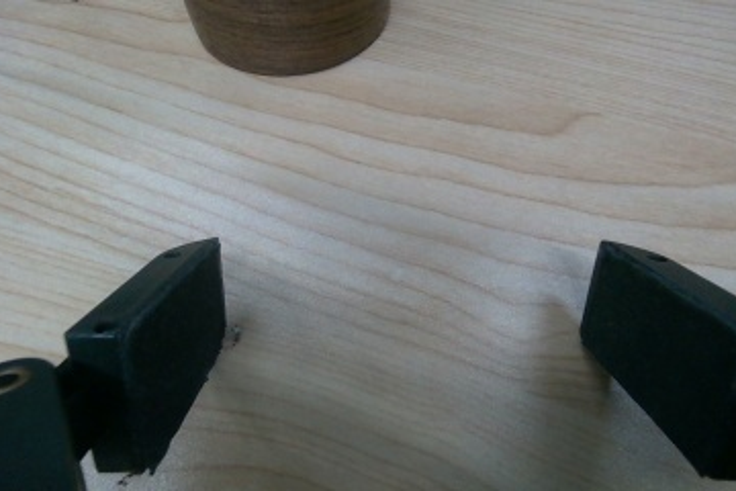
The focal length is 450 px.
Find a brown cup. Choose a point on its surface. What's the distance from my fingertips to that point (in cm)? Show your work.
Where the fingertips would meet: at (394, 271), depth ≈ 11.2 cm
Brown cup: at (270, 35), depth ≈ 12.6 cm
Ahead = object depth - fingertip depth = 12.6 - 11.2 = 1.4 cm
Right of the fingertips ≈ -3.4 cm
Down from the fingertips ≈ -6.6 cm
Straight-line distance = √(ahead² + right² + down²) = √(1.4² + (-3.4)² + (-6.6)²) = 7.6 cm
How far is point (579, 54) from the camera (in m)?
0.143
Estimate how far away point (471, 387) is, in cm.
9.6
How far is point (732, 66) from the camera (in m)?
0.139
